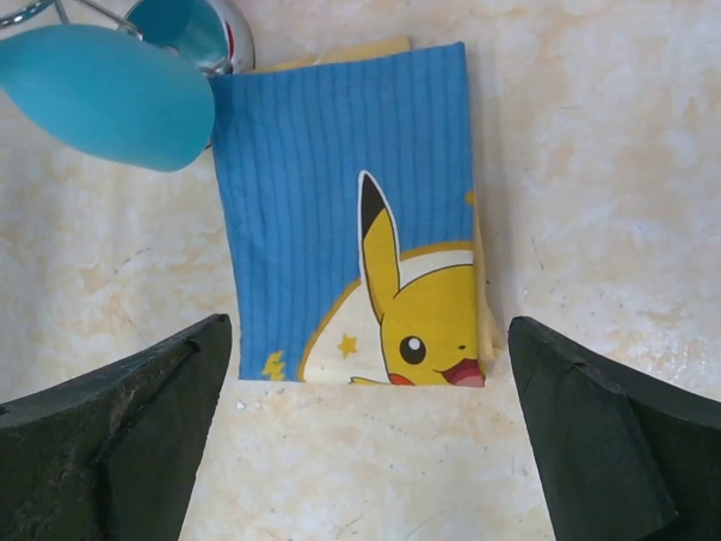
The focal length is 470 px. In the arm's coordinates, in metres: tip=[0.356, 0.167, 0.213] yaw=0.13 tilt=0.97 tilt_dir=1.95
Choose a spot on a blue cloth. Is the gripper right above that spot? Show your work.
Blue cloth: at (295, 135)
Spot straight below the gripper: (457, 302)
Error right in the image ~ -0.123 m
Error up in the image ~ 0.123 m
Image right, in the arm's axes = (cos(yaw), sin(yaw)) = (cos(0.13), sin(0.13)) = (0.992, 0.130)
Image up, in the arm's axes = (-sin(yaw), cos(yaw)) = (-0.130, 0.992)
Move = error right * image right + error up * image up = -0.123 * (0.992, 0.130) + 0.123 * (-0.130, 0.992) = (-0.138, 0.106) m
Target = tip + move = (0.356, 0.167) + (-0.138, 0.106) = (0.218, 0.273) m
Distance to move = sqrt((-0.138)**2 + 0.106**2) = 0.174 m
Lined up (within 0.02 m)? 0.174 >= 0.02, so no
